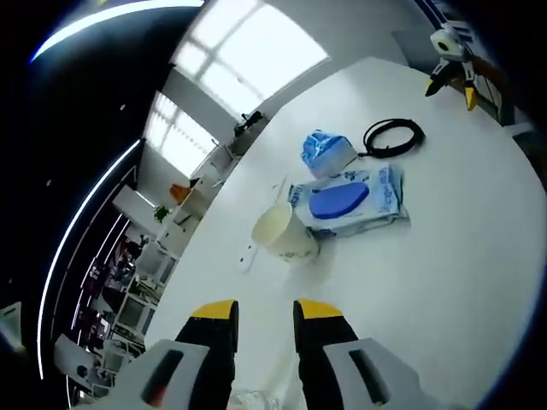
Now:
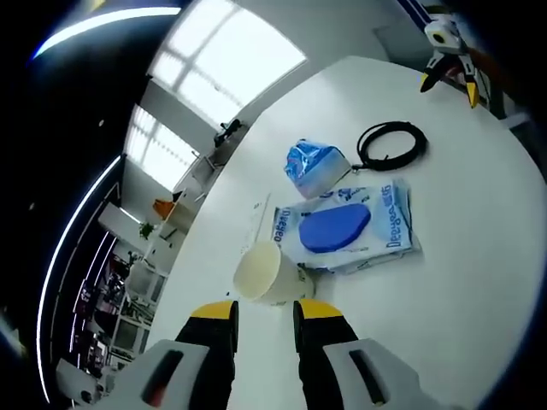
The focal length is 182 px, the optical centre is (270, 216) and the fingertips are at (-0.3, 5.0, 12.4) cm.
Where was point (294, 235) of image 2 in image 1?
[305, 206]
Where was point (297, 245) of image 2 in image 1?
[307, 213]
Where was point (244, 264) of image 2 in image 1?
[262, 221]
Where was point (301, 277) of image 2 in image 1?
[308, 234]
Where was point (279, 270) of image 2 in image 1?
[290, 222]
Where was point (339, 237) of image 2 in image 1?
[341, 207]
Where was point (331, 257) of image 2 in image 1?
[333, 221]
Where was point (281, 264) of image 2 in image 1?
[293, 219]
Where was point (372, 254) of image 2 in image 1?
[366, 218]
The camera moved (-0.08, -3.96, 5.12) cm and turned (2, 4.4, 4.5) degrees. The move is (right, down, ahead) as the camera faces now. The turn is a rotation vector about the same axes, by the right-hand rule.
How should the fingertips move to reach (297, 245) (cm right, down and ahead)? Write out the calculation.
In image 1: (307, 213)
Lens distortion: small
Without the rotation = (307, 213) rotated by (-2, -4.4, -4.5) degrees = (293, 217)
Disparity in y = 217 − 245 = -28 px
Pixels from centre = 217 − 216 = 1 px
Depth = (focal length × move down − pixels from centre × move ahead) / disparity = (182 × (-3.96) − 1 × 5.12) / (-28) = (-720.72 − 5.12) / (-28) = -725.84 / (-28) = 25.9 cm
Right of the camera = (x − centre x) × depth / focal length = (297 − 270) × 25.9 / 182 = 3.8 cm
Down from the camera = (y − centre y) × depth / focal length = (245 − 216) × 25.9 / 182 = 4.1 cm
Offset = (right, down, depth) − fingertips = (3.8, 4.1, 25.9) − (-0.3, 5.0, 12.4) = (4.1, -0.9, 13.5) cm
Would closing now pinch that exact spot? no
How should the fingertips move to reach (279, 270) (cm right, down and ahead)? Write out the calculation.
In image 1: (290, 222)
Lens distortion: small
Without the rotation = (290, 222) rotated by (-2, -4.4, -4.5) degrees = (277, 227)
Disparity in y = 227 − 270 = -43 px
Pixels from centre = 227 − 216 = 11 px
Depth = (focal length × move down − pixels from centre × move ahead) / disparity = (182 × (-3.96) − 11 × 5.12) / (-43) = (-720.72 − 56.32) / (-43) = -777.04 / (-43) = 18.1 cm
Right of the camera ≈ 0.8 cm
Down from the camera ≈ 5.5 cm
Offset = (right, down, depth) − fingertips = (0.8, 5.5, 18.1) − (-0.3, 5.0, 12.4) = (1.1, 0.5, 5.7) cm
Would closing now pinch that exact spot? no
